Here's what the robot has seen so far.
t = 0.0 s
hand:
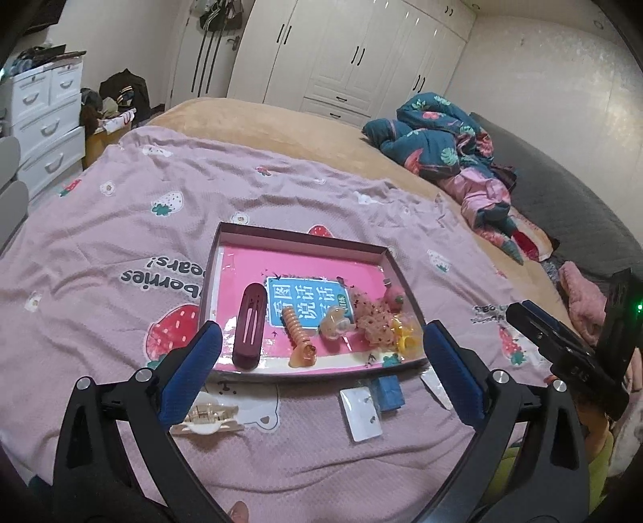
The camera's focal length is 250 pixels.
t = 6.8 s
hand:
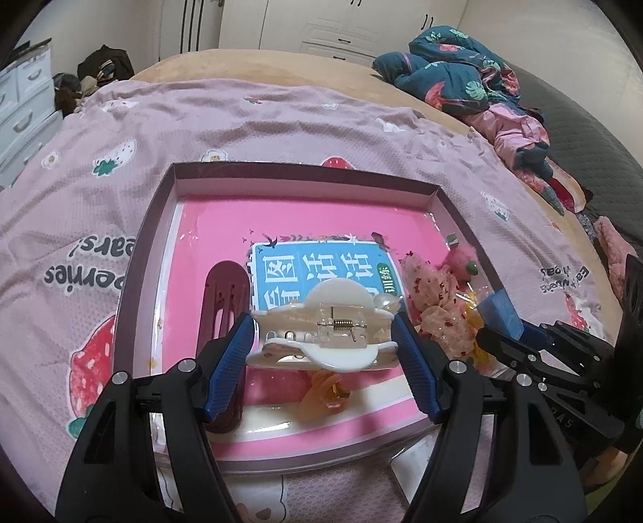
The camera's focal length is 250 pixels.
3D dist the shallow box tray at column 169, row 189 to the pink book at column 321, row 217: 6 in
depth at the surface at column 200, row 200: 8 in
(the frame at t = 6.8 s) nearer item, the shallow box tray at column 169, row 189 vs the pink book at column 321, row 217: the shallow box tray
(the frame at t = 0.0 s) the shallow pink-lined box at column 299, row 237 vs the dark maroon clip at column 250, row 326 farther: the shallow pink-lined box
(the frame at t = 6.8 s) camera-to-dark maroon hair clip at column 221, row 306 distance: 6 in
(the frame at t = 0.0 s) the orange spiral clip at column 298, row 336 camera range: 11 in
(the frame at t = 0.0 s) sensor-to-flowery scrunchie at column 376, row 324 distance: 12 in
